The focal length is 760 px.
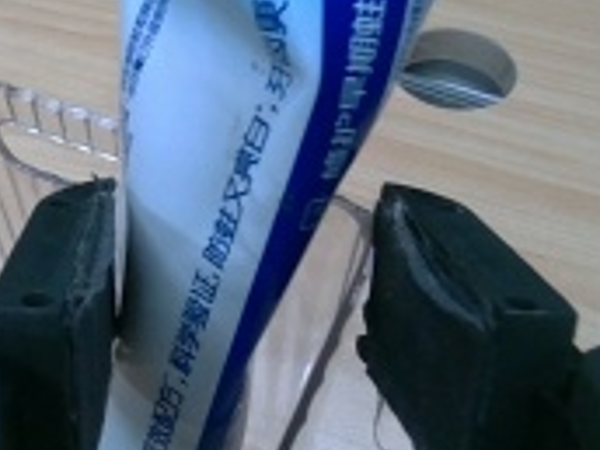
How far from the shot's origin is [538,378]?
7.8 cm

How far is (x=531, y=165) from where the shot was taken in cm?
29.1

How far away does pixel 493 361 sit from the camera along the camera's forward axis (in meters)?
0.077

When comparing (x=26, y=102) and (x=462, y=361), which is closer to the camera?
(x=462, y=361)

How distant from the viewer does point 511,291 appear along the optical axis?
79 millimetres

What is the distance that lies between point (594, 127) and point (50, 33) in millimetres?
228

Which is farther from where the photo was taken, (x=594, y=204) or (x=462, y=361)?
(x=594, y=204)

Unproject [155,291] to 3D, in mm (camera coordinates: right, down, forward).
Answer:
(-17, 8, 86)

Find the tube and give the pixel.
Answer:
[266, 151]

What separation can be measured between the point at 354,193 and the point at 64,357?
0.213m

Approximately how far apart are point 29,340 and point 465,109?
260 millimetres

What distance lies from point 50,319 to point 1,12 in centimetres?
31.0

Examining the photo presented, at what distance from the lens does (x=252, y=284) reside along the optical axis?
0.080 metres

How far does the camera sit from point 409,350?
0.091 meters

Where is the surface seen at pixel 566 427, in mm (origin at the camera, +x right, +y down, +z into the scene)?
(24, 19, 75)

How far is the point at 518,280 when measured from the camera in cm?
8.1

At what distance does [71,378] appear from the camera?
0.237 feet

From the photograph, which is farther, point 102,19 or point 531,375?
point 102,19
